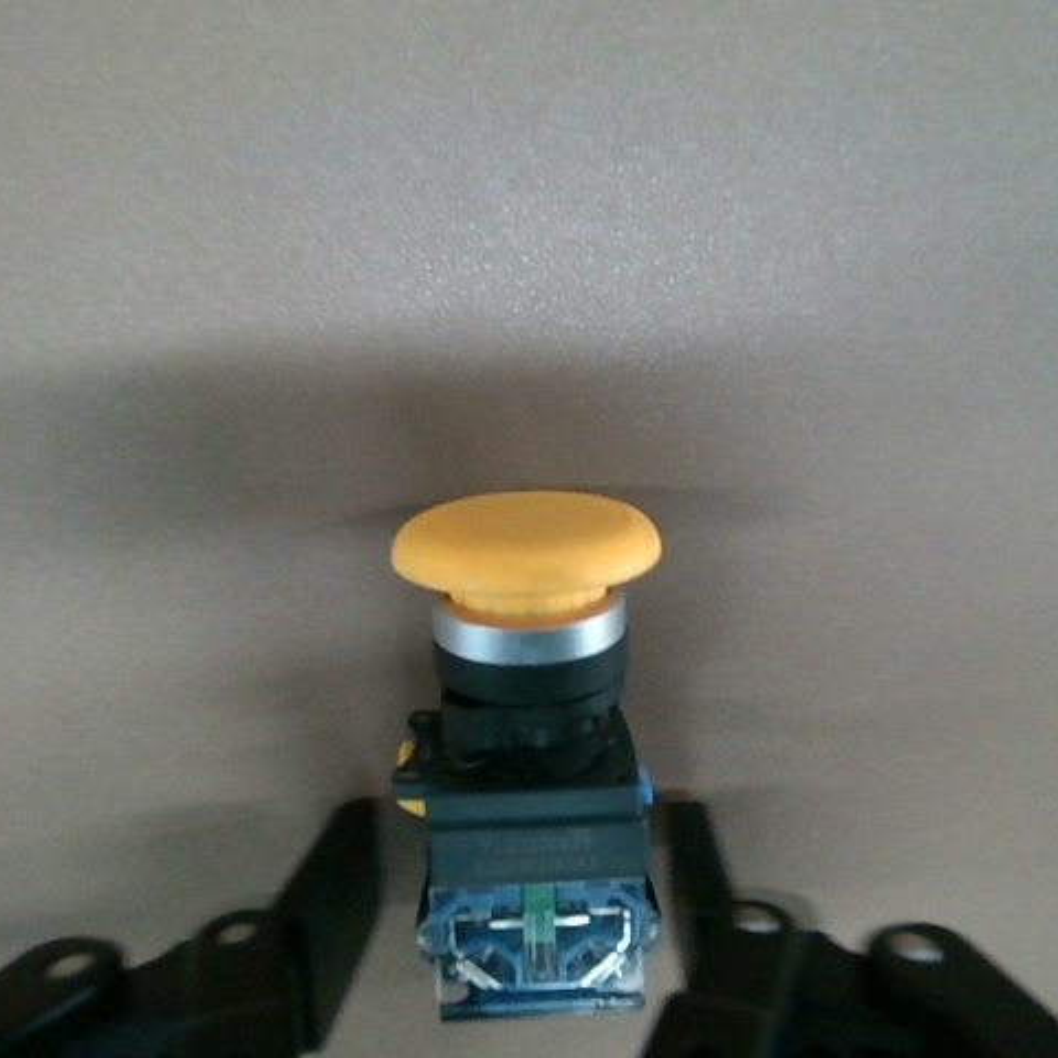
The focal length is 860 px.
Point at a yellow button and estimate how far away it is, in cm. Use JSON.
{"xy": [516, 556], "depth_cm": 12.3}
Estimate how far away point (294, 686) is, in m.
0.146
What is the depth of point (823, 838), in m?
0.160
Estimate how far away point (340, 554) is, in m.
0.142
